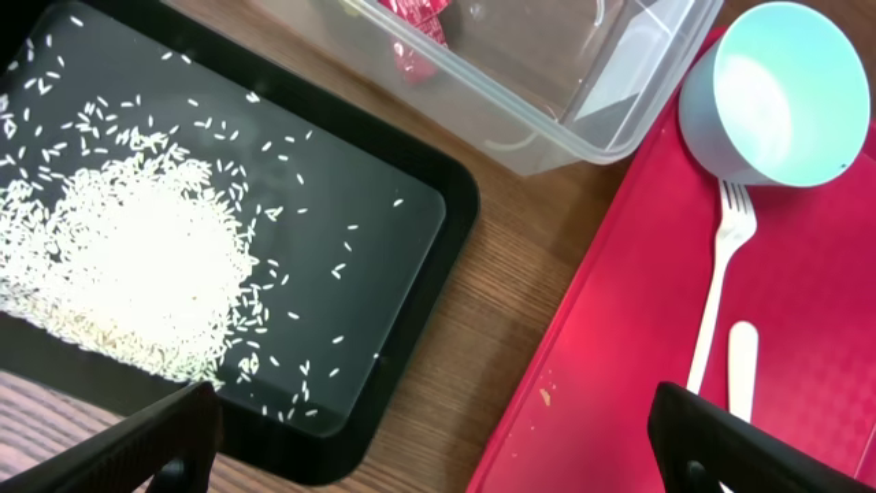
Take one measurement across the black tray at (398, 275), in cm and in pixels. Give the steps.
Physical size ≈ 19.0 cm
Opposite edges: (114, 411), (275, 66)
Apparent size = √((275 - 114)² + (411 - 66)²) = 381 px
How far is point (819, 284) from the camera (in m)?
0.335
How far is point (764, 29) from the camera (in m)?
0.298
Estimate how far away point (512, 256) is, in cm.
29.1
